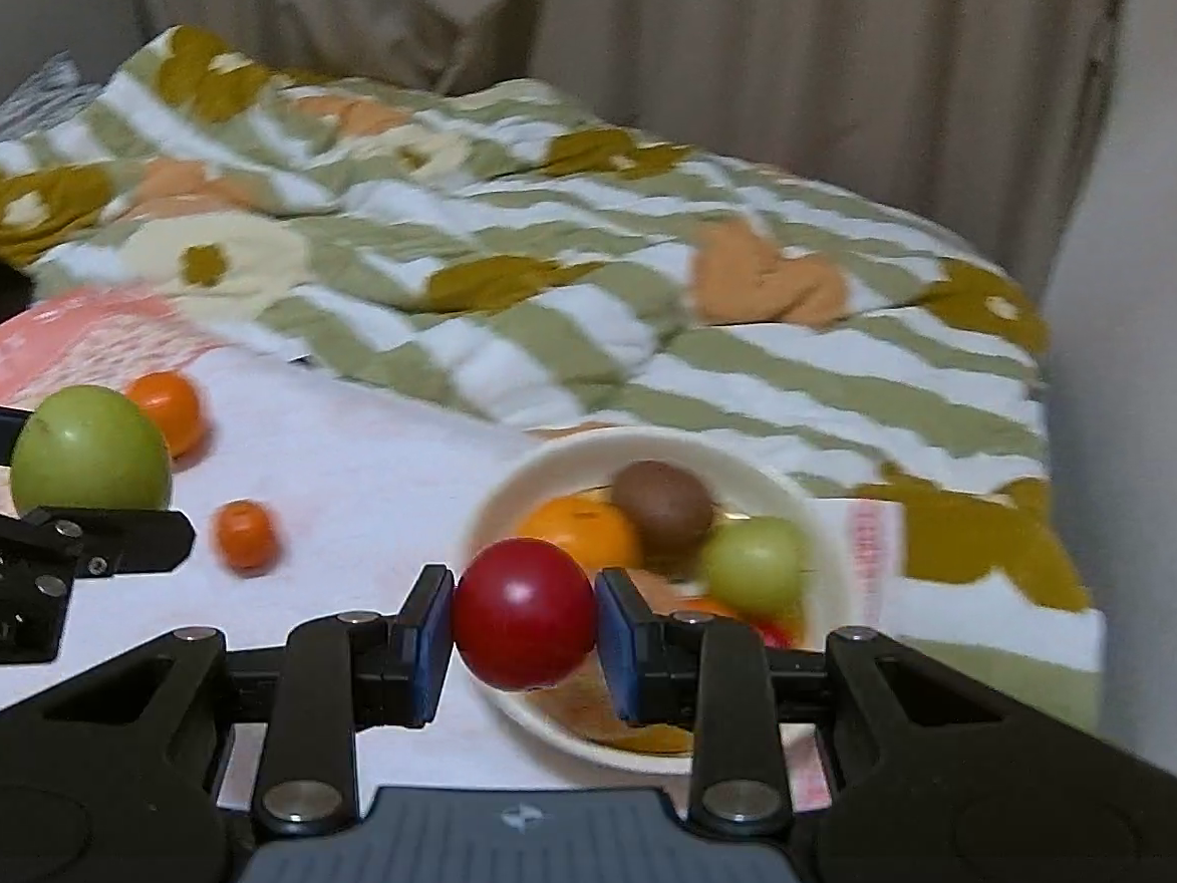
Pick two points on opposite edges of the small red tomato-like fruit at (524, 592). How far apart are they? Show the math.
True span: about 2.8 cm
Endpoints: (524, 538), (524, 689)
Apparent span = 689 - 538 = 151 px
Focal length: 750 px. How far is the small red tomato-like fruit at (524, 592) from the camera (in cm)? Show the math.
Depth = focal length * true span / apparent span = 750 * 2.8 / 151 = 13.9 cm
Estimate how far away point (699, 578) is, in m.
0.36
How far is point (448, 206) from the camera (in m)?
1.02
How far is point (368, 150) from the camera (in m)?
1.08
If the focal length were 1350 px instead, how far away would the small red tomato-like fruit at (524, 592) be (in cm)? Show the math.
Depth = focal length * true span / apparent span = 1350 * 2.8 / 151 = 25.0 cm
